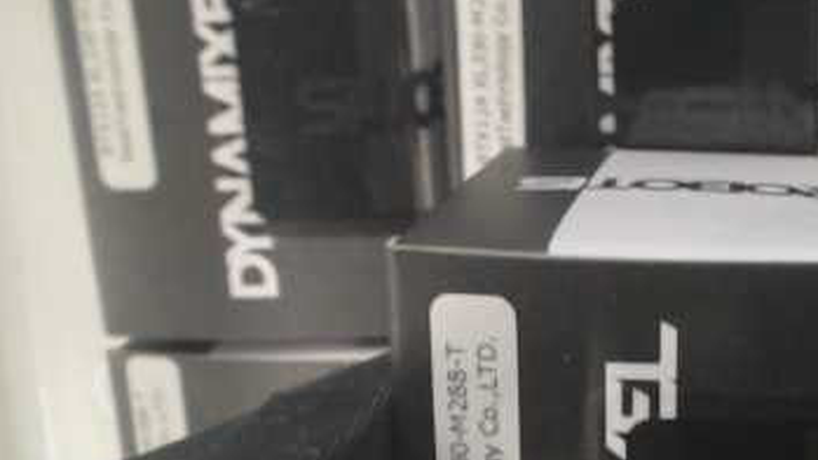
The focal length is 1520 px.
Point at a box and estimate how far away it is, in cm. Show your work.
Location: (249, 31)
Endpoints: (72, 123), (432, 100)
Apparent size = √((432 - 72)² + (123 - 100)²) = 361 px
Actual size ≈ 4.4 cm
Distance = focal length · actual size / apparent size = 1520 · 4.4 / 361 = 18.5 cm
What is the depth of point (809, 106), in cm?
17.0
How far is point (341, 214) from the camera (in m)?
0.179
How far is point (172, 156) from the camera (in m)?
0.180
